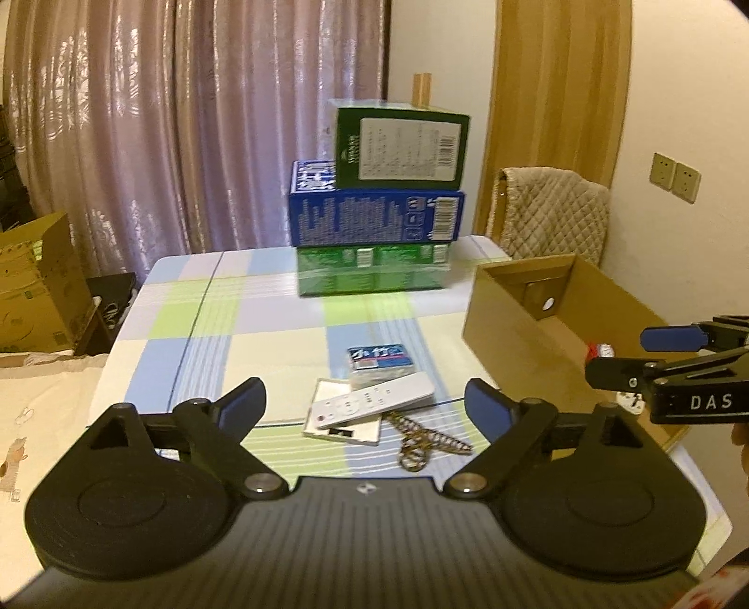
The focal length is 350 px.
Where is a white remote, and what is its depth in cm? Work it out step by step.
Position in the image: (396, 394)
Endpoints: (311, 418), (432, 383)
Apparent span = √((432 - 311)² + (418 - 383)²) = 126 px
Actual span ≈ 14.8 cm
Depth = focal length × actual span / apparent span = 350 × 14.8 / 126 = 41.1 cm
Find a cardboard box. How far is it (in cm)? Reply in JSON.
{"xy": [534, 294], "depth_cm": 51.4}
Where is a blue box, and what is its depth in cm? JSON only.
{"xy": [326, 214], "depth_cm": 51.5}
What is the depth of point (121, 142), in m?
1.120
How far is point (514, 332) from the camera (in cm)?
39.0
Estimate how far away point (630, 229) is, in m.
0.814
